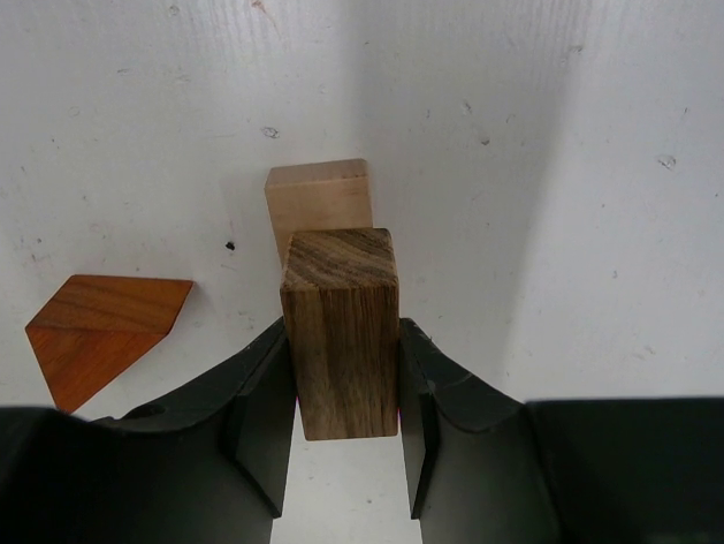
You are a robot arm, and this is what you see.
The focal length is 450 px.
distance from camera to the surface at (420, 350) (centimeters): 10.8
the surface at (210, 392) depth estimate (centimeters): 8.4
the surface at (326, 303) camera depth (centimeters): 11.0
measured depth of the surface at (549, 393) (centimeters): 19.8
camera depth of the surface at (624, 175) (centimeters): 14.3
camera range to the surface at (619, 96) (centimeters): 12.9
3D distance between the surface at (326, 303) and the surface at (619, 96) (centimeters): 10.4
